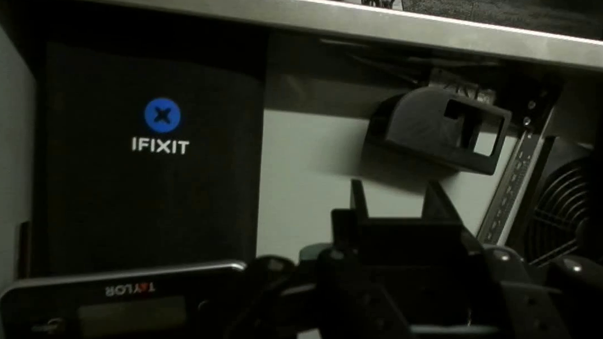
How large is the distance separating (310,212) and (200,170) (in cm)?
8.4

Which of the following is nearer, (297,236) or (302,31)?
(302,31)

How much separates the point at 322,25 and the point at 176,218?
0.147 metres

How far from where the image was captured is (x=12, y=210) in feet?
0.838

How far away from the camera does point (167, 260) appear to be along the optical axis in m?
0.265

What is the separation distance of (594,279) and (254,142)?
0.205 metres

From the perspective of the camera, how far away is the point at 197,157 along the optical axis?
0.860ft

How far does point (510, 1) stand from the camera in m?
1.145

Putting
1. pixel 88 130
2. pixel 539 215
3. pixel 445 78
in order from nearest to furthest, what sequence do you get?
1. pixel 88 130
2. pixel 445 78
3. pixel 539 215

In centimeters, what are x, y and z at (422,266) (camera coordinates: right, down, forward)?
(4.2, 3.4, 14.2)

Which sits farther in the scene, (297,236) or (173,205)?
(297,236)

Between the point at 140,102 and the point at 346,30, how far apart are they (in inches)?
5.05

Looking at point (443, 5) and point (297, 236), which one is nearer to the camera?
point (297, 236)

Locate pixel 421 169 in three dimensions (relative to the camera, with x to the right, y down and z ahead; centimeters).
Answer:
(9.0, 0.0, 30.5)

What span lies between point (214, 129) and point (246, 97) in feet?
0.094

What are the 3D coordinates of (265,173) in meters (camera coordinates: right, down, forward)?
(-0.025, 0.003, 0.291)

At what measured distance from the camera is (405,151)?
273mm

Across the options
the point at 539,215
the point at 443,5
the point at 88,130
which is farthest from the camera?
the point at 443,5

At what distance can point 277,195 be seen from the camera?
0.293 m

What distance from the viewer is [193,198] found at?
0.265m

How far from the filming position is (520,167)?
310 millimetres

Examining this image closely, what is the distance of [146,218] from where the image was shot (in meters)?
0.261
